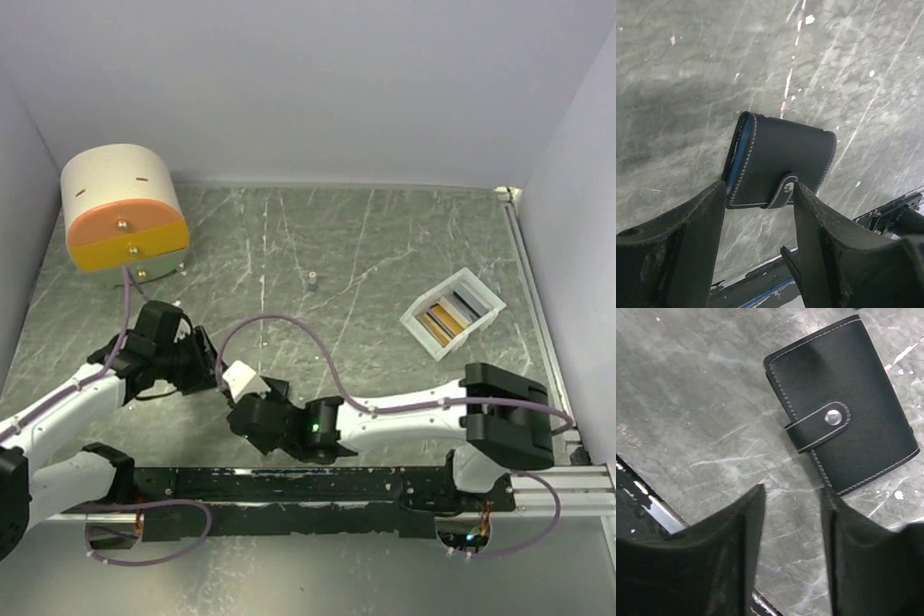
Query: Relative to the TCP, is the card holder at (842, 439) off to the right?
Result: Yep.
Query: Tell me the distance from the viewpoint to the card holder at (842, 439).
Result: 0.169 meters.
